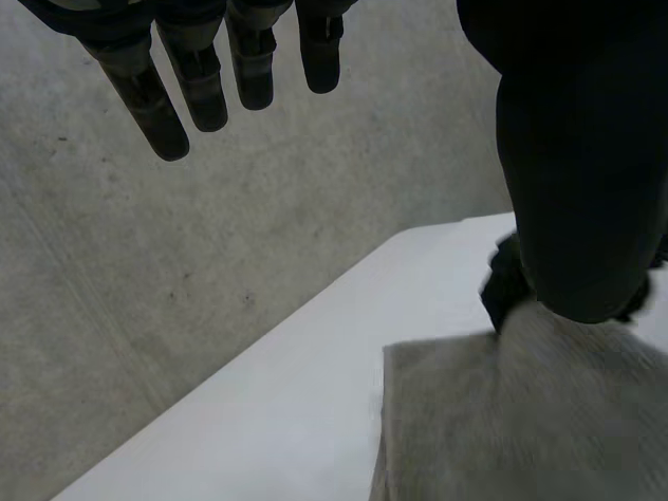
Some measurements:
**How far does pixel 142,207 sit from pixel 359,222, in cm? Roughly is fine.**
48

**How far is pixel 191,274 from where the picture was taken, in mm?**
731

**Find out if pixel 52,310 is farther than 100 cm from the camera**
no

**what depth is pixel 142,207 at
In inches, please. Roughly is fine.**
27

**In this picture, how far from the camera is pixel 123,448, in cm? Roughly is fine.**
60

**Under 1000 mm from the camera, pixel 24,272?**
yes

